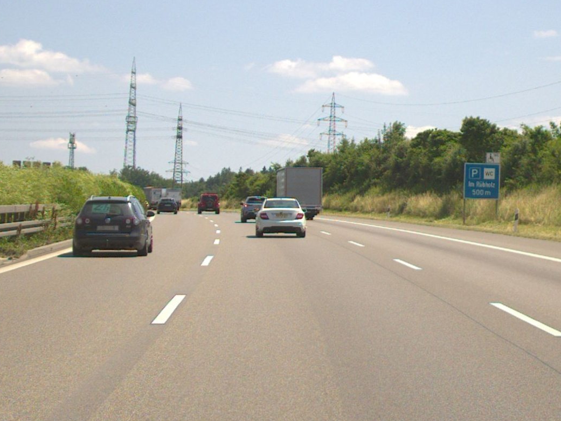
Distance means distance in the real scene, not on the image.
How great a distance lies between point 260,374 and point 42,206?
114 ft

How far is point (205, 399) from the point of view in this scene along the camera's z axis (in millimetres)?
13486

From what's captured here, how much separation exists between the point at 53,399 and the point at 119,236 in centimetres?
2904

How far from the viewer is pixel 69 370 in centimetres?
1562

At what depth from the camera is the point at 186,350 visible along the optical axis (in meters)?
17.7

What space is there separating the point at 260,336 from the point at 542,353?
3291 millimetres

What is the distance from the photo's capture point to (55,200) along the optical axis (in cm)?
5009

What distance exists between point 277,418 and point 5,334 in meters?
7.31

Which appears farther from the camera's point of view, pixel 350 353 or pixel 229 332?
pixel 229 332

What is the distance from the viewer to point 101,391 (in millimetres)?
13814

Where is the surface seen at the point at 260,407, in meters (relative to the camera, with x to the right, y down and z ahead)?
(-0.15, 1.40, 13.22)

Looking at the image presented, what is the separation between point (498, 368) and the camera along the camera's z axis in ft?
52.5

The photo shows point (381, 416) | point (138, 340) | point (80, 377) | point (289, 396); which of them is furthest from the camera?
point (138, 340)

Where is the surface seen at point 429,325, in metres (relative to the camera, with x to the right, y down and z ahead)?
(1.70, 1.30, 20.98)

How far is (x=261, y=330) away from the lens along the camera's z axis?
66.1 ft

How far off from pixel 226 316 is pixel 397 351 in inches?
196

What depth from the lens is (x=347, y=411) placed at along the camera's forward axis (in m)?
12.7

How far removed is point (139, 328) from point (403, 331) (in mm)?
2894

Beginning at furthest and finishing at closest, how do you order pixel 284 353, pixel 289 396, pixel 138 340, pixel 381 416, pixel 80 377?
pixel 138 340, pixel 284 353, pixel 80 377, pixel 289 396, pixel 381 416

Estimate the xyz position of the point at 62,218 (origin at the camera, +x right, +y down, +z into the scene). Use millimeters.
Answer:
(-6011, 224, 51148)

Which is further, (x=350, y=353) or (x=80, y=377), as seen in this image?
(x=350, y=353)

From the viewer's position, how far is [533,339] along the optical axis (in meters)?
19.1

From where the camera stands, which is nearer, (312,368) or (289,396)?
(289,396)
